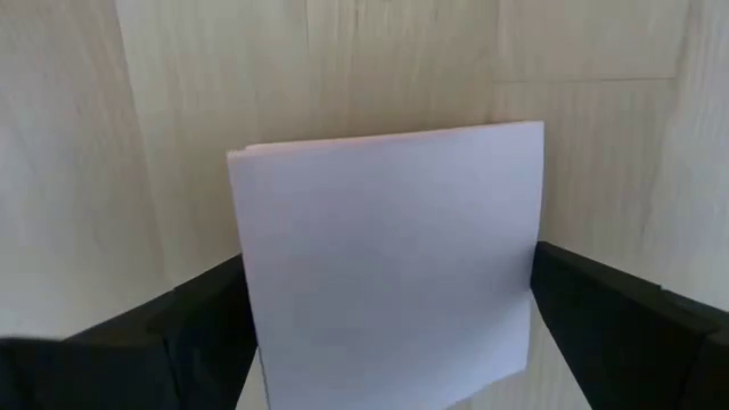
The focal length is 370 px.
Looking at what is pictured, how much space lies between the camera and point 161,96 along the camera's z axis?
0.091 meters

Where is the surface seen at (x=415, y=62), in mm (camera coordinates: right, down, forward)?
(13, -34, 88)

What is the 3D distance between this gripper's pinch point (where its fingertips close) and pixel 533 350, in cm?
4.7

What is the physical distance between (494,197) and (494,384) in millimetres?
59

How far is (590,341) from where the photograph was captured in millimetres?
83

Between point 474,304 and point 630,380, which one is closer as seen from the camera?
point 630,380

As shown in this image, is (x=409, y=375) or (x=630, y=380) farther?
(x=409, y=375)

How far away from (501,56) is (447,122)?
2.0 cm

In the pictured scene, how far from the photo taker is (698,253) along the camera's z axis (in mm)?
101

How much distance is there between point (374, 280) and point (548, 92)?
0.062 metres

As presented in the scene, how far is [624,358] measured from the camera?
0.074m

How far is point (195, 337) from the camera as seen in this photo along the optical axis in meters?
0.070

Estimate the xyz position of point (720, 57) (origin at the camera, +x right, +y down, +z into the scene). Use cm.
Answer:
(8.6, -3.5, 8.8)

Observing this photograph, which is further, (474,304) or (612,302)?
(474,304)

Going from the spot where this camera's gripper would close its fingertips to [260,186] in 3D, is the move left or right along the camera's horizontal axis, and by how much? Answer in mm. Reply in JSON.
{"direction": "left", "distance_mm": 31}

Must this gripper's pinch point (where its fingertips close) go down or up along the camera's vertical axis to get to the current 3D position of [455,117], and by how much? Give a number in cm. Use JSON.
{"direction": "up", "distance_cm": 4.0}

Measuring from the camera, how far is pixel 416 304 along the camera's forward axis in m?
0.095

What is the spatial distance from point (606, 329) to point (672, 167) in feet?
0.160

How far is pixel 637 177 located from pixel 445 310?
0.061 m

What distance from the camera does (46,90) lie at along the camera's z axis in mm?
90

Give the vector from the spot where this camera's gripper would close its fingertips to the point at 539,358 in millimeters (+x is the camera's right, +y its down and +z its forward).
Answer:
(42, 27, 1)

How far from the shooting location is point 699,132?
3.64 inches

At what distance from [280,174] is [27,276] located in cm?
8.7

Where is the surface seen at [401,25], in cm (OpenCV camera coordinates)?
(0.9, -4.2, 8.6)

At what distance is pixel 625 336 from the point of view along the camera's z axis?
0.073 m
